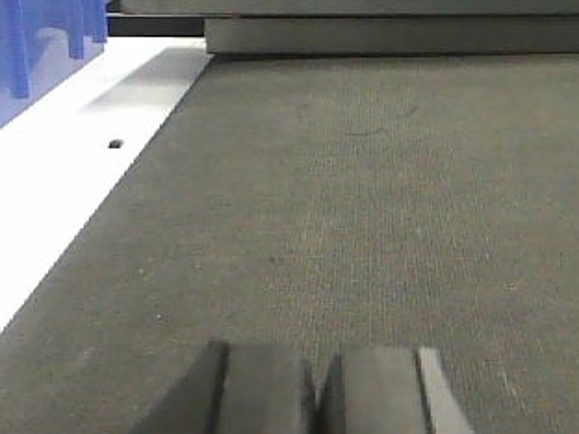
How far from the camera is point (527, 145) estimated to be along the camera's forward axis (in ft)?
2.305

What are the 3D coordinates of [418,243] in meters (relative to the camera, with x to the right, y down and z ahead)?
(0.075, 0.016, 0.533)

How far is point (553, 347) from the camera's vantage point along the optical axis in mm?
418

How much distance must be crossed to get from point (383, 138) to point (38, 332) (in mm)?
360

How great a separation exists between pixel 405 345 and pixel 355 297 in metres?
0.056

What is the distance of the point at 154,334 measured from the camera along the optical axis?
447 mm

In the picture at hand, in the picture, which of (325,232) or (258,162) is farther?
(258,162)

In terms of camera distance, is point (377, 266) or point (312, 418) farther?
point (377, 266)

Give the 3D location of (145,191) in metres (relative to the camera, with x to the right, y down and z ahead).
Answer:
(-0.101, -0.018, 0.645)

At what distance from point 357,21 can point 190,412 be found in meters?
0.934

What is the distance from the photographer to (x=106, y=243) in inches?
22.13

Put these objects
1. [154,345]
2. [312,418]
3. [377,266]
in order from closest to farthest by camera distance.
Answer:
[312,418], [154,345], [377,266]

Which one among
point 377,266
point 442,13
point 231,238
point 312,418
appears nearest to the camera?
point 312,418

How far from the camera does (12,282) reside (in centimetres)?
55.0

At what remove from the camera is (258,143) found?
2.420 feet

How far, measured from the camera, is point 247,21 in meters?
1.000

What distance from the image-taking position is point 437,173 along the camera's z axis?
2.130ft

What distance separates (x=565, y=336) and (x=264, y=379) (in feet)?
1.152

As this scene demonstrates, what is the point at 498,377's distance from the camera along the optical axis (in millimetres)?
396

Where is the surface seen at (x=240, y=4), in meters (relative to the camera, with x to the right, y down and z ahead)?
(-0.053, -0.229, 0.984)

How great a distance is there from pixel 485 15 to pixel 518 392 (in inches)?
26.91

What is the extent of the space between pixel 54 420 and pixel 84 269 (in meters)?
0.155

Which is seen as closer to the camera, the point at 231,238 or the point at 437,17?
the point at 231,238
